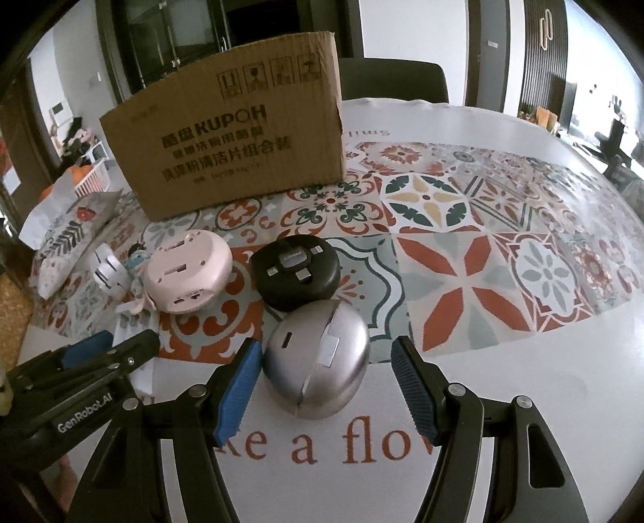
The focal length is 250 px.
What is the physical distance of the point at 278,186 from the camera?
225mm

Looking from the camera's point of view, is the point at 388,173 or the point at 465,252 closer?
the point at 465,252

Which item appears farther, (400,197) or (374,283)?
(400,197)

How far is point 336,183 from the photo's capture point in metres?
0.238

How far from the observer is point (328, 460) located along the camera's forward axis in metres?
0.099

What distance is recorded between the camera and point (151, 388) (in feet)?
0.413

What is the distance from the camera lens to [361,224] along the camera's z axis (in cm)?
19.6

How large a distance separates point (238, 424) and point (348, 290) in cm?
10.7

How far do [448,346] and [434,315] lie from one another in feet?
0.071

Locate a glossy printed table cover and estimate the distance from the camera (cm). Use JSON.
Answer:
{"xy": [503, 281], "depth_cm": 14.8}

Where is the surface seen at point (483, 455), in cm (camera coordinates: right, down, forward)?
(8.4, 9.5, 8.6)

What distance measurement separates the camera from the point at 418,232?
0.185 m

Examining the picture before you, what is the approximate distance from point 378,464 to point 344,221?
175 millimetres

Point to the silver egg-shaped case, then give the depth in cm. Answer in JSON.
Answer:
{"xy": [318, 362], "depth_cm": 10.1}

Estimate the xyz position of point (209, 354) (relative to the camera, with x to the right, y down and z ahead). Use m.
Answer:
(-0.074, 0.049, 0.140)

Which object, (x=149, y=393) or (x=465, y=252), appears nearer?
(x=149, y=393)

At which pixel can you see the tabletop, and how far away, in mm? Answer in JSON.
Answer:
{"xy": [523, 382], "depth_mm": 104}

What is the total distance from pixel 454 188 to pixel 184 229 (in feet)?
0.927

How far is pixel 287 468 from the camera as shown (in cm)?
9.8

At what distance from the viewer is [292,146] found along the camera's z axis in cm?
19.2

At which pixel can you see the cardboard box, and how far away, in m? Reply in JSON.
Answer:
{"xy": [226, 132], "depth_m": 0.172}
